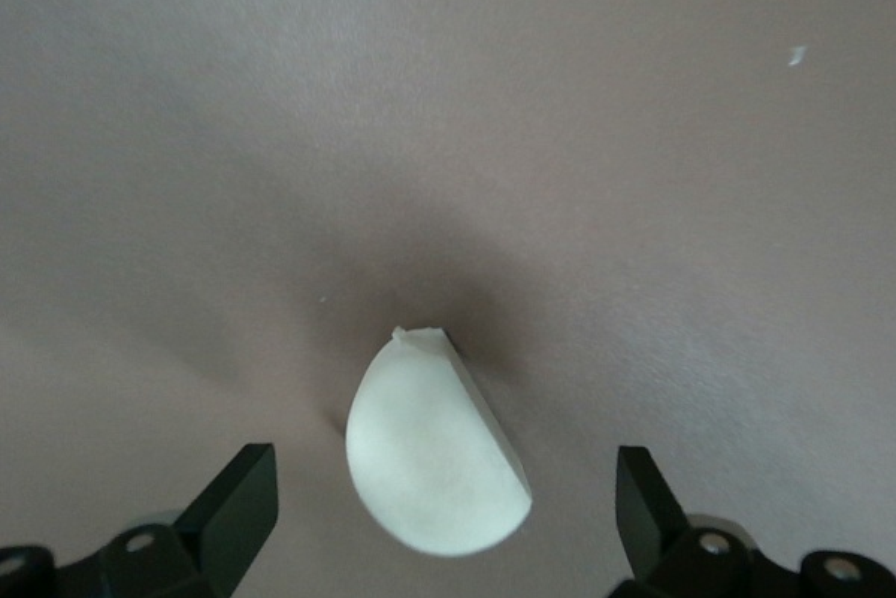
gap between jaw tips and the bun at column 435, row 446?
Roughly 1.0 centimetres
